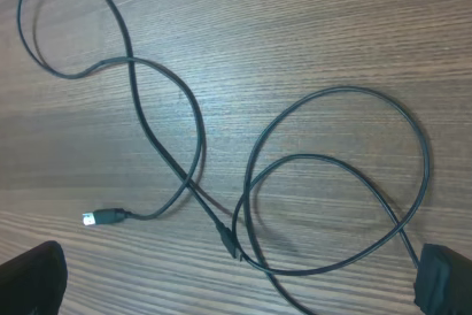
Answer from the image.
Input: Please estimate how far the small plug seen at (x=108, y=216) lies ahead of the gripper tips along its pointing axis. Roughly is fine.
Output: 23 centimeters
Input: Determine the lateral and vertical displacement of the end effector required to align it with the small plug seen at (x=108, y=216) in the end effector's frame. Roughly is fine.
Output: left: 14 centimeters and down: 17 centimeters
